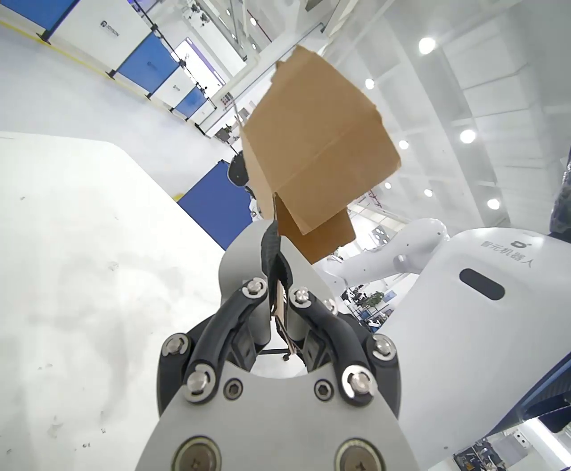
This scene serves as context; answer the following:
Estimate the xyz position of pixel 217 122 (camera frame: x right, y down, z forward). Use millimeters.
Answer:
(-1654, -3236, 5733)

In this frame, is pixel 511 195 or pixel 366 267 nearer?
pixel 366 267

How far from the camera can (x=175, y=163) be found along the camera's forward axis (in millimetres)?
3099

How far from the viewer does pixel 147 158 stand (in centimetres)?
248.2

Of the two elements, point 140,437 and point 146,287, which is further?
point 146,287

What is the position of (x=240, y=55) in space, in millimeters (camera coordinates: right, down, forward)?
(-996, -4897, 5378)

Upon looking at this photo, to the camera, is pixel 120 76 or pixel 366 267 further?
pixel 120 76

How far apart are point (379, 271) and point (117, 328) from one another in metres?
0.60

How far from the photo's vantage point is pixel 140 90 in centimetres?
383.9

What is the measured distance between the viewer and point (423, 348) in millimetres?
316

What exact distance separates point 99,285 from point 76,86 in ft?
10.34

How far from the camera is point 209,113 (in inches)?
225.15

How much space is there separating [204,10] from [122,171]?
7.00 metres

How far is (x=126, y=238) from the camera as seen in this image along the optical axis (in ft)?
1.41

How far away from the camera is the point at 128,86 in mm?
3566

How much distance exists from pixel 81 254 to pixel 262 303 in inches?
15.22

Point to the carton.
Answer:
(311,152)

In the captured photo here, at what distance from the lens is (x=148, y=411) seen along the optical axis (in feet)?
0.85
